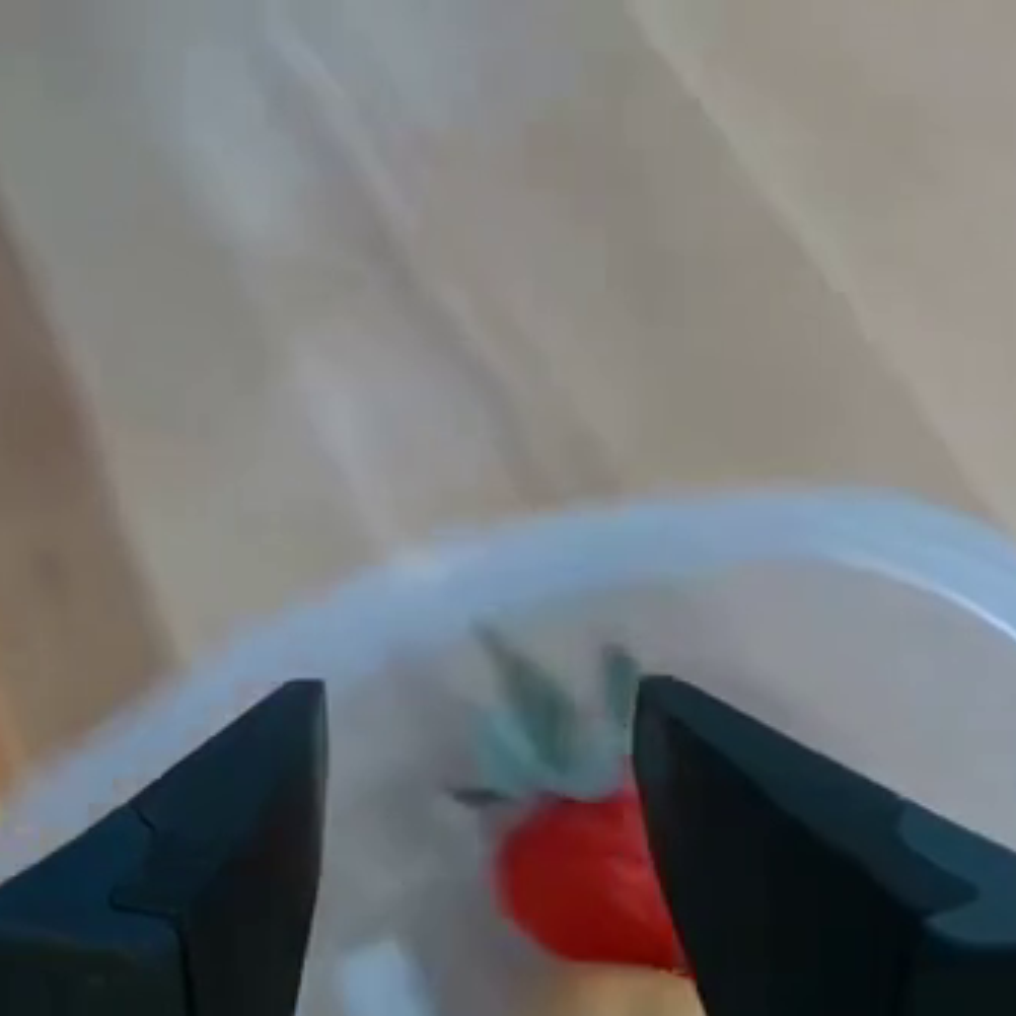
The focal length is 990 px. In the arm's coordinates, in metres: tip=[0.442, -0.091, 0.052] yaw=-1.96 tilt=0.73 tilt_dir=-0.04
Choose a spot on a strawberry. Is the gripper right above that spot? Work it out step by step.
Strawberry: pixel (585, 871)
Spot straight below the gripper: (560, 773)
Offset right in the image ~ 0.004 m
Offset up in the image ~ -0.016 m
Image right, in the arm's axes = (cos(yaw), sin(yaw)) = (cos(-1.96), sin(-1.96)) = (-0.379, -0.925)
Image up, in the arm's axes = (-sin(yaw), cos(yaw)) = (0.925, -0.379)
Move = offset right * image right + offset up * image up = 0.004 * (-0.379, -0.925) + (-0.016) * (0.925, -0.379) = (-0.016, 0.002) m
Target = tip + move = (0.442, -0.091) + (-0.016, 0.002) = (0.426, -0.089) m
Distance to move = sqrt((-0.016)**2 + 0.002**2) = 0.016 m
Lined up (within 0.02 m)? 0.016 < 0.02, so yes
